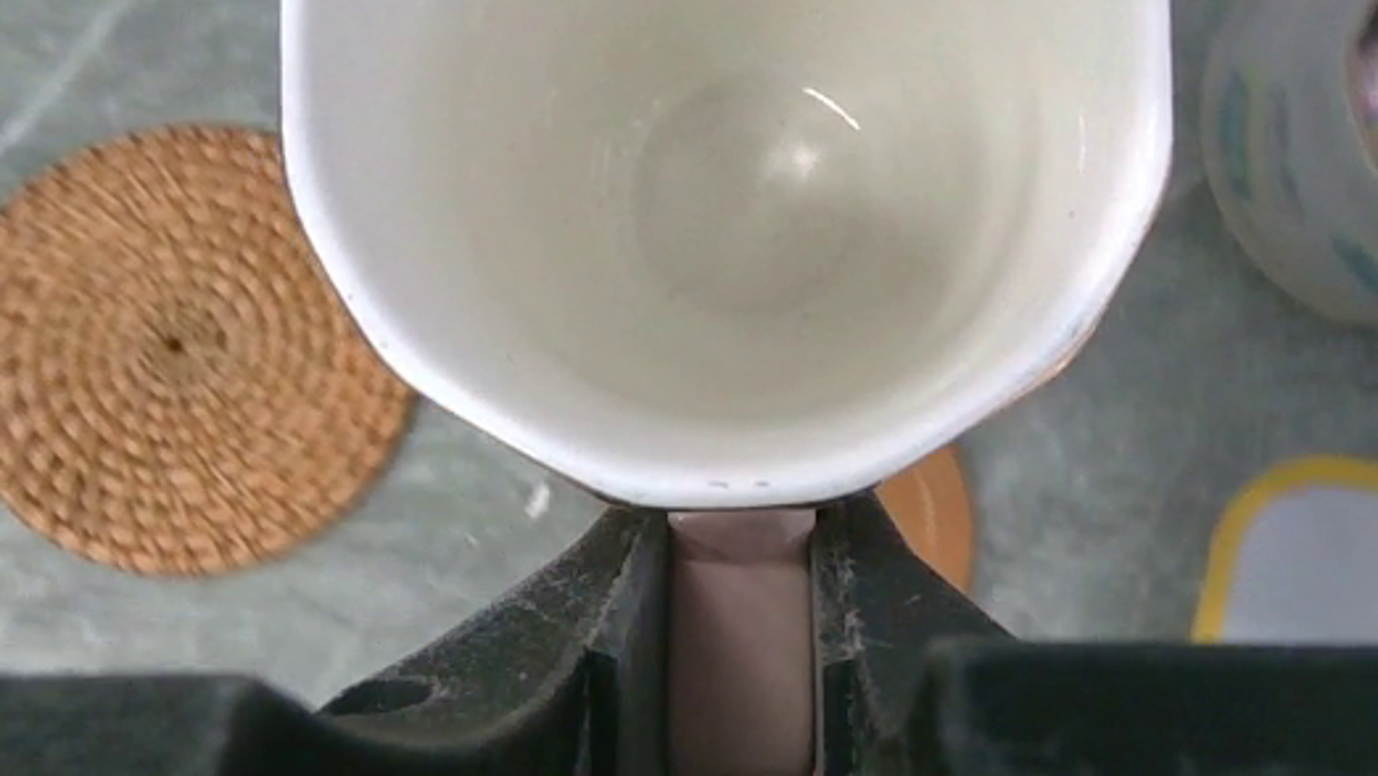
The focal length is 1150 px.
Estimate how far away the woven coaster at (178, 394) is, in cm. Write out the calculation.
Actual span ≈ 10.5 cm
Opposite edges: (53, 166), (261, 558)
Span in pixels = sqrt((261 - 53)^2 + (558 - 166)^2) = 444 px
Distance = focal length * actual span / span in pixels = 1150 * 10.5 / 444 = 27.2 cm
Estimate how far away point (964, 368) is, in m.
0.106
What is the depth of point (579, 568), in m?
0.104
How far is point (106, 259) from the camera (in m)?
0.269
